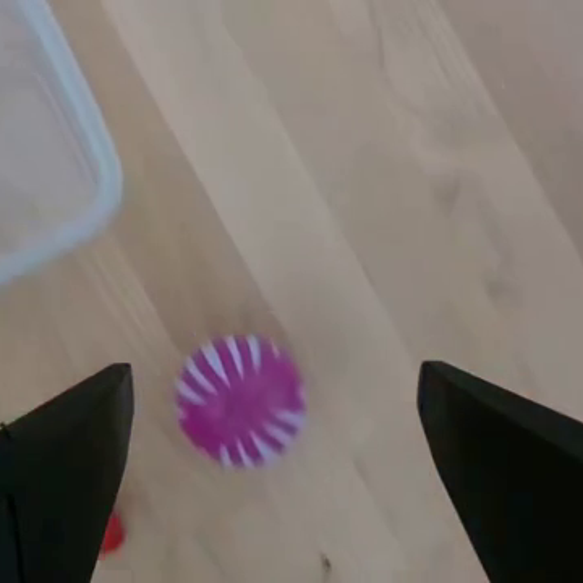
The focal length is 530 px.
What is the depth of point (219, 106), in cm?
25.0
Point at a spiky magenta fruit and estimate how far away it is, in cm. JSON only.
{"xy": [242, 400], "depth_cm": 21.3}
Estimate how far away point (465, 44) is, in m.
0.249
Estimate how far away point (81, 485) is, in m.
0.078
